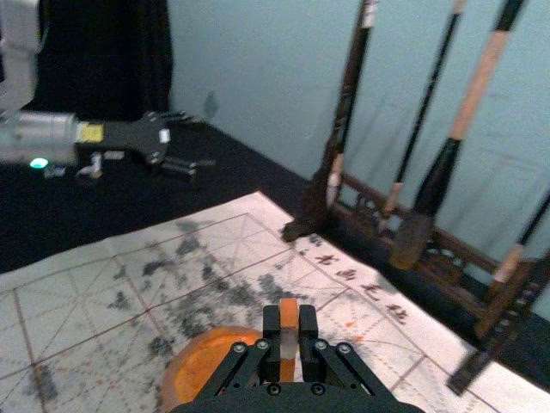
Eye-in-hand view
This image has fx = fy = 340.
**Question:** Point (523, 160) is it farther from camera than point (332, 230)? Yes or no?
**Answer:** no

**Question:** What depth does the camera see point (446, 45) at?
**Answer:** around 0.28 meters

**Question:** Distance of point (370, 45) from the lens?
**Answer:** around 0.48 meters

**Question:** Point (272, 78) or point (501, 191), farther from camera?
**Answer:** point (272, 78)

**Question:** How far away does point (78, 303) sit from the point where this was shot?
**Answer:** around 0.34 meters

**Question:** Length of the straight line joining point (523, 160) and point (332, 230)?
**Answer:** around 0.24 meters

**Question:** What distance separates point (272, 78) from point (446, 45)?
**Answer:** around 0.41 meters

